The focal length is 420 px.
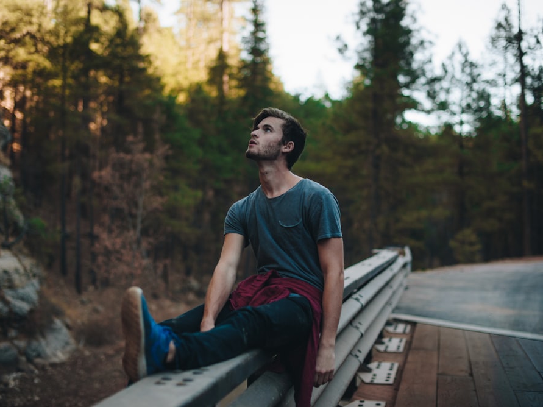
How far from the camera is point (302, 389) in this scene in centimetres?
200

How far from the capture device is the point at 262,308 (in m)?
2.04

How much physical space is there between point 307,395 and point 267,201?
3.68ft

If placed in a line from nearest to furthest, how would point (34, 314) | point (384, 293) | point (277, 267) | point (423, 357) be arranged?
point (277, 267), point (423, 357), point (384, 293), point (34, 314)

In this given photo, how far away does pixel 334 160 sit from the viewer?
25541 mm

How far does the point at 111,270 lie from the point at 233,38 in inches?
883

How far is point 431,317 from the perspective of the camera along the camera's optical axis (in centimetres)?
538

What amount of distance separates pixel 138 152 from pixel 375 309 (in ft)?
71.0

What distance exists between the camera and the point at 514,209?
31.3 meters

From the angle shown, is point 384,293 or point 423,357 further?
point 384,293

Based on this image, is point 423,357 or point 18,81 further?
point 18,81

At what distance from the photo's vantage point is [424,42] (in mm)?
23278

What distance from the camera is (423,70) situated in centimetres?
2345

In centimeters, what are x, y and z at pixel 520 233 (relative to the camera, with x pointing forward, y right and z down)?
(3472, 2030, 247)

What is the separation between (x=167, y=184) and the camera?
2574 cm

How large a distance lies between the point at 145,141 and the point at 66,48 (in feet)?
21.6

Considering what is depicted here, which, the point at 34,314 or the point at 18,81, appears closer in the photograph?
the point at 34,314

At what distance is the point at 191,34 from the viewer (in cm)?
3717

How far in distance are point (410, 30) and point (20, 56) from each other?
20.4 m

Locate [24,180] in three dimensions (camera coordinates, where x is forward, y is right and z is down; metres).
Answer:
(25.33, -15.09, -1.43)

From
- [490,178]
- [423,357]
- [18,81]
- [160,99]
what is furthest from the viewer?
[490,178]

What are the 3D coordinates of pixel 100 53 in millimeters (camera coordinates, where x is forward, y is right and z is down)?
(23735, -9773, -8570)

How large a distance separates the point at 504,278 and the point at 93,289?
20.8 meters
